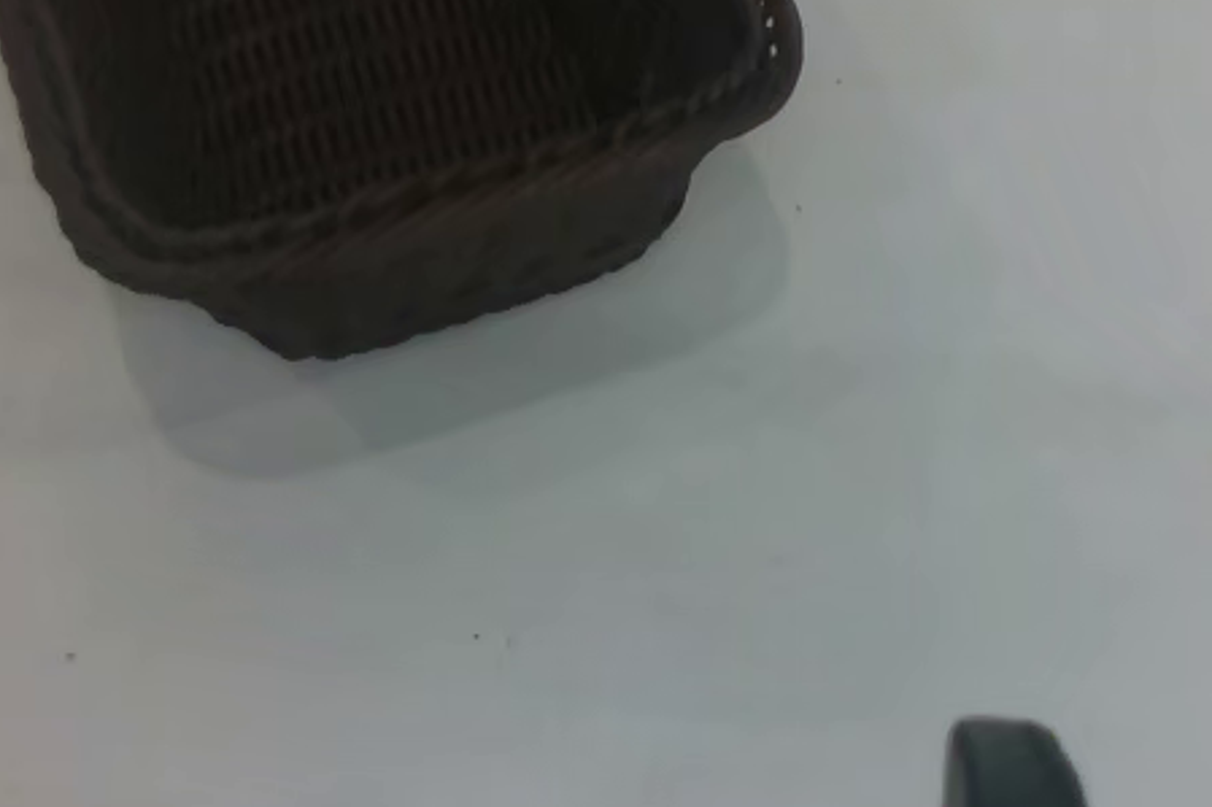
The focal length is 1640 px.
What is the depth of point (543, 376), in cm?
49.6
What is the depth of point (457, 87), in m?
0.55
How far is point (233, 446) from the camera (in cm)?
47.7
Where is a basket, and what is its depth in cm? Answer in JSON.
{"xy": [379, 49], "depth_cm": 55.2}
